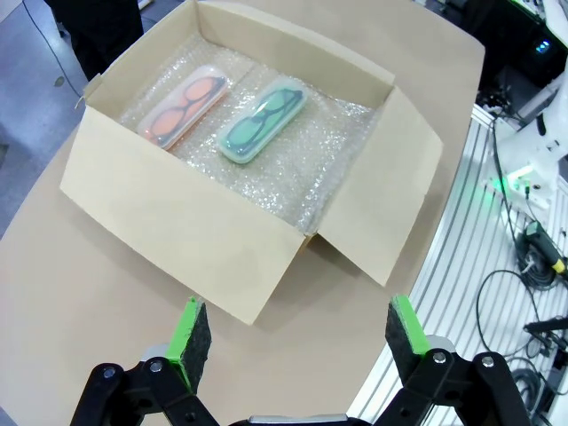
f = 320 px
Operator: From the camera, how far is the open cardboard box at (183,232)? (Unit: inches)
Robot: 14.2 in
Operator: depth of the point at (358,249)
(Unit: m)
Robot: 0.357 m
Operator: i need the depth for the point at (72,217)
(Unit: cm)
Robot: 41.1 cm
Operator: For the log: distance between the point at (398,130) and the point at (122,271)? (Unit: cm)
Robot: 41.9 cm
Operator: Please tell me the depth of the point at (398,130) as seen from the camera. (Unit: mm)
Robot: 395 mm
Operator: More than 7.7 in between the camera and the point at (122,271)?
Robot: yes
